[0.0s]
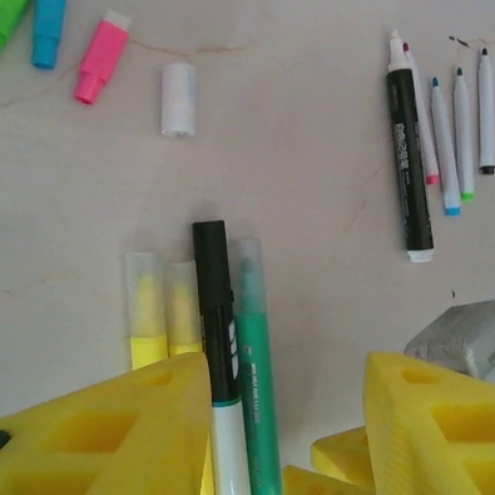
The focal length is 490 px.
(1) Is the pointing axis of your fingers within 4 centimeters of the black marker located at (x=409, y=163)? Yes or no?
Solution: no
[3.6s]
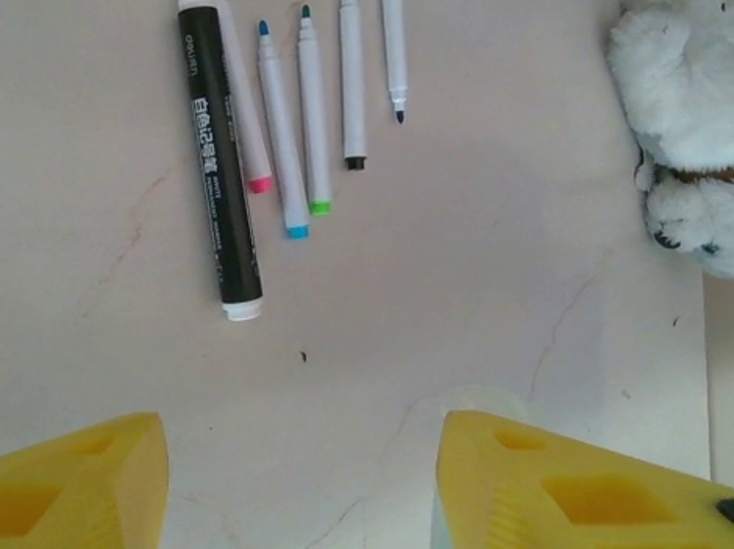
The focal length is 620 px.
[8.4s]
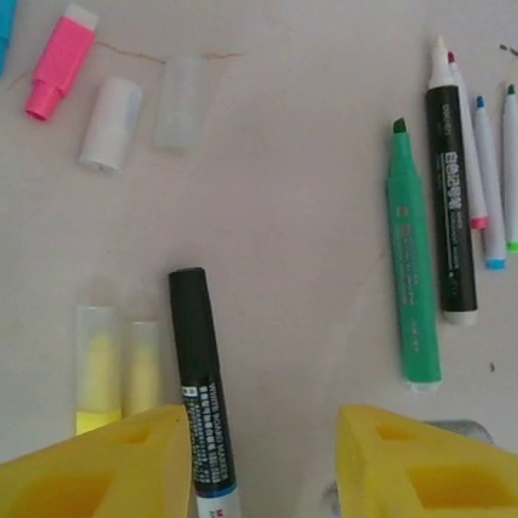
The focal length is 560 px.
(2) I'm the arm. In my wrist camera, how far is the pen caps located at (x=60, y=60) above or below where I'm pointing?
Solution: Should be 4.0 centimeters up.
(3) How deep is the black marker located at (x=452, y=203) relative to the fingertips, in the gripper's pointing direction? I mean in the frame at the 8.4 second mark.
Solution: Roughly 17.2 centimeters.
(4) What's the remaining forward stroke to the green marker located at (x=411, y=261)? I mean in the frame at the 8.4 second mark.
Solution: 15.1 centimeters in the pointing direction.
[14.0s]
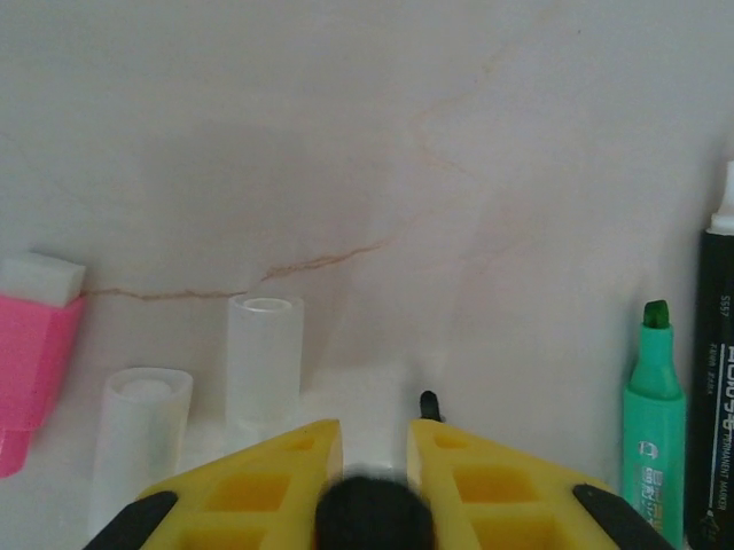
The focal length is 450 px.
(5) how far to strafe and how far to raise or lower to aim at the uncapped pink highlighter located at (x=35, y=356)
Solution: The offset is 6.1 centimeters left and 2.4 centimeters up.
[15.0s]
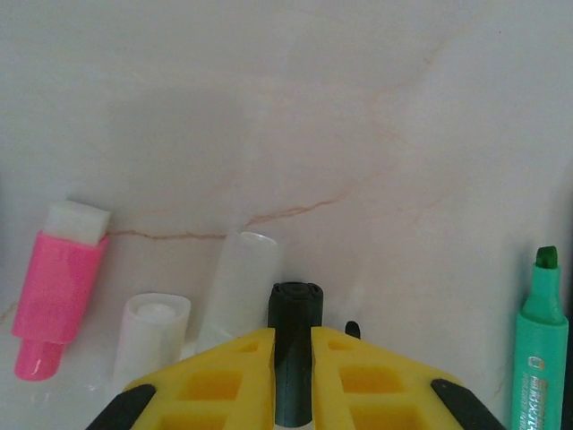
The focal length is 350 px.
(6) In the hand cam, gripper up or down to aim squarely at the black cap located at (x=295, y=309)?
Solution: Up from the camera's view.
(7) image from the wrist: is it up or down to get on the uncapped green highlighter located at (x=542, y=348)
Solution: Shift down, then it points at the uncapped green highlighter located at (x=542, y=348).
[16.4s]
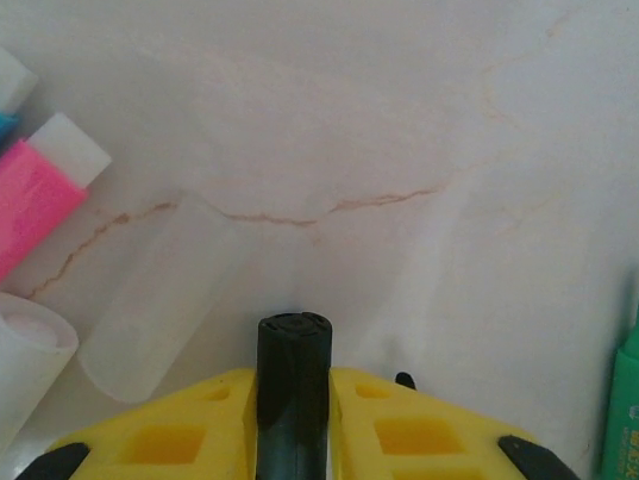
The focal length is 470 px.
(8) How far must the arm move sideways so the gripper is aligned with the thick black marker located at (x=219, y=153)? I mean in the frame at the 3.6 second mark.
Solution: 2.9 centimeters left.
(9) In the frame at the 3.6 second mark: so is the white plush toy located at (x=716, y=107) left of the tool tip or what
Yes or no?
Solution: no
